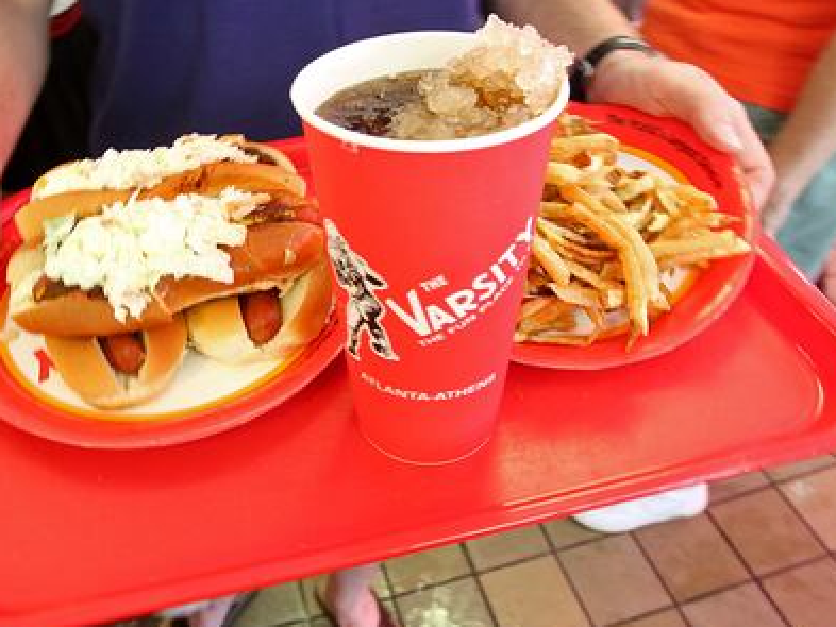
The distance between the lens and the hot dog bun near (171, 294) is 21in.
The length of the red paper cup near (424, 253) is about 7in.
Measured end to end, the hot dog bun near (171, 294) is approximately 6in.
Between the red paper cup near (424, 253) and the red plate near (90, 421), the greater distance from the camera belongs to the red plate.
